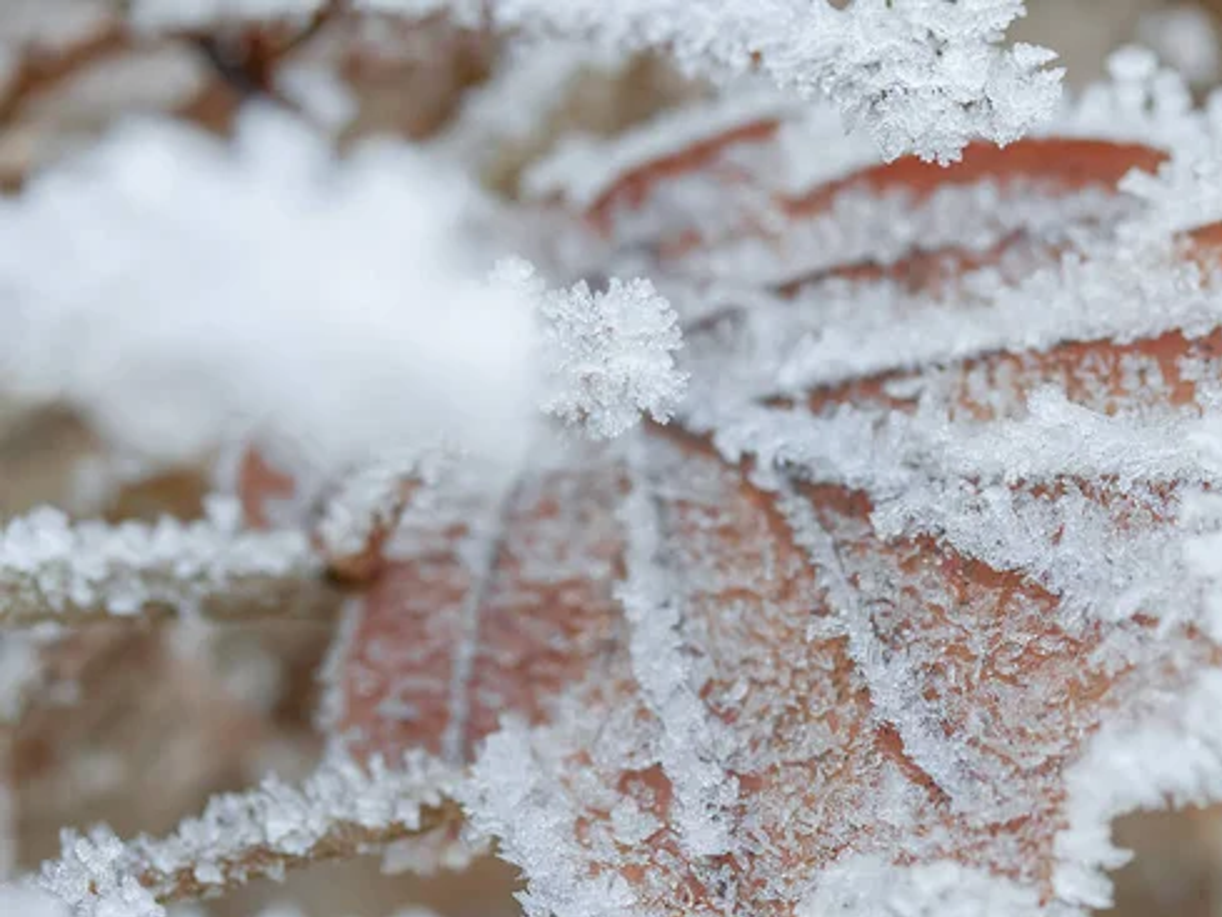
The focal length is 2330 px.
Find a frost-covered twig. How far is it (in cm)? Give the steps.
Position in the image: (256, 840)
Endpoints: (51, 890), (456, 780)
Size in pixels = sqrt((456 - 51)^2 + (890 - 780)^2) = 420 px
True size ≈ 1.8 cm
Distance = focal length * true size / size in pixels = 2330 * 1.8 / 420 = 10.0 cm
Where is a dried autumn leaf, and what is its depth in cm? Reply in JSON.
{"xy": [898, 560], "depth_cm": 9.7}
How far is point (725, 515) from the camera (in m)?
0.105
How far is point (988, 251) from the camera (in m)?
0.106
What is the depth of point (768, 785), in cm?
9.6
